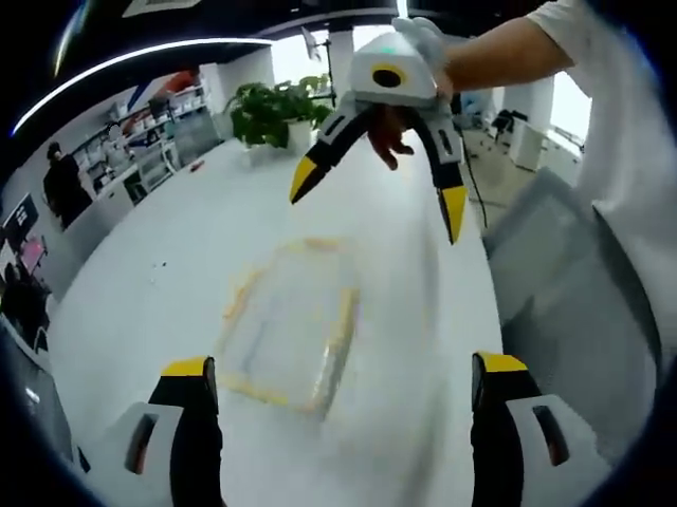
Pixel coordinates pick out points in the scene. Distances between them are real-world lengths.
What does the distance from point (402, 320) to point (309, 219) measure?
0.845ft

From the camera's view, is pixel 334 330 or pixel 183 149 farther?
pixel 183 149

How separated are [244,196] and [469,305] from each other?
1.755ft

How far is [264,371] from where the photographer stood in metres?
0.221

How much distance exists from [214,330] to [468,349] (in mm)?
328

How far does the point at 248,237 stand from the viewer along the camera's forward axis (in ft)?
1.299

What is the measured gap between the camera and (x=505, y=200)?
1.852 m

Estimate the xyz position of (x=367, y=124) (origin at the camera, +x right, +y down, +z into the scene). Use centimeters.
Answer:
(2.4, -13.5, 20.4)

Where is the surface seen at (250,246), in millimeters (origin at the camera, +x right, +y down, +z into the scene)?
(-168, -14, 375)

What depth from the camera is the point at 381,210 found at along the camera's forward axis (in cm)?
42.4

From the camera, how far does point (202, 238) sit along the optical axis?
410 millimetres

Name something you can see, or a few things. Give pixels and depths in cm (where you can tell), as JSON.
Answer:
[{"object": "clear plastic food container", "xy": [285, 322]}, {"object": "grey chair", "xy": [577, 317]}, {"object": "white table", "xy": [159, 275], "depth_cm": 34.0}, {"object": "potted plant", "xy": [270, 106], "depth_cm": 53.8}]

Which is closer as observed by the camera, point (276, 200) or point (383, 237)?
point (383, 237)

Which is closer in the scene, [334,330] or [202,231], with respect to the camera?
[334,330]

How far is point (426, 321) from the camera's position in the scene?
254 mm

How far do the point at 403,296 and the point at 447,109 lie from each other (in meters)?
0.228

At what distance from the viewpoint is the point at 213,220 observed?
0.455 meters

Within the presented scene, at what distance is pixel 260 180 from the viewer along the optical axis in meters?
0.581
